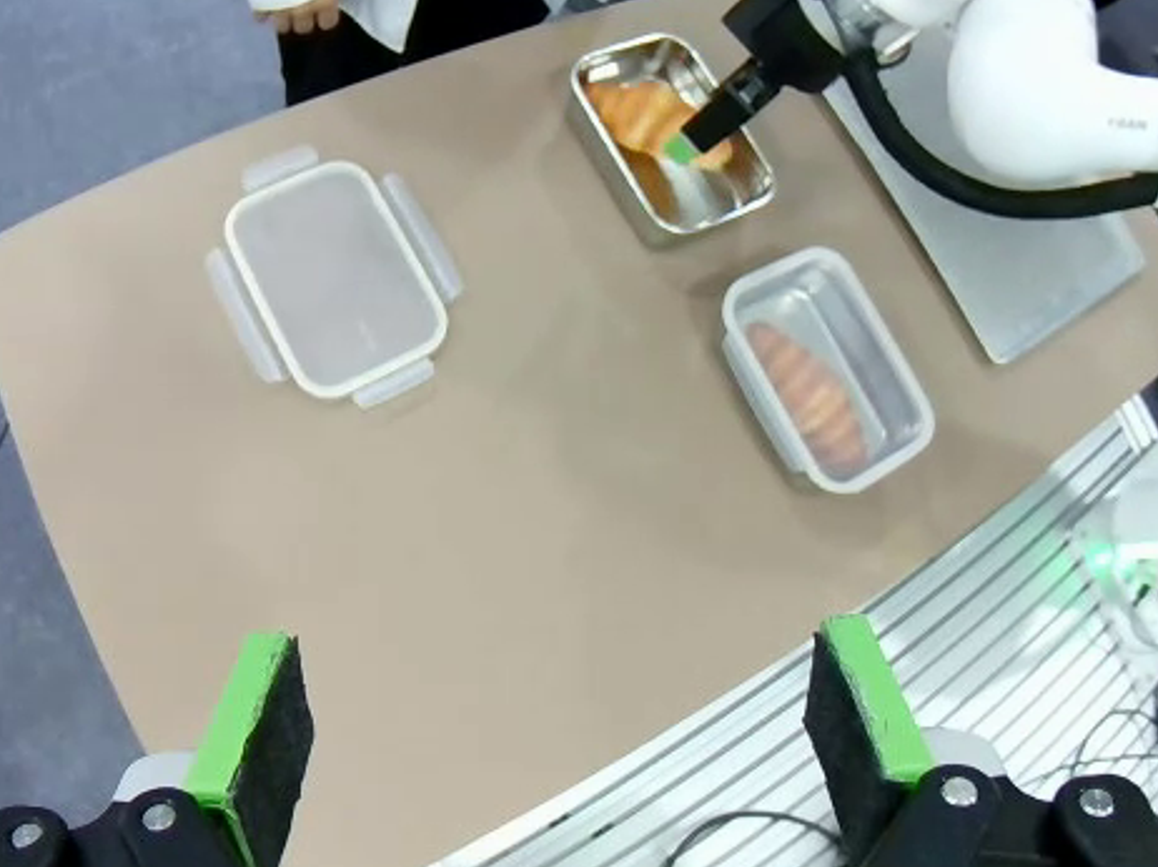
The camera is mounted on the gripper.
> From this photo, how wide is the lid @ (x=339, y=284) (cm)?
13.2
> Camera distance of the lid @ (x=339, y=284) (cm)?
69.9
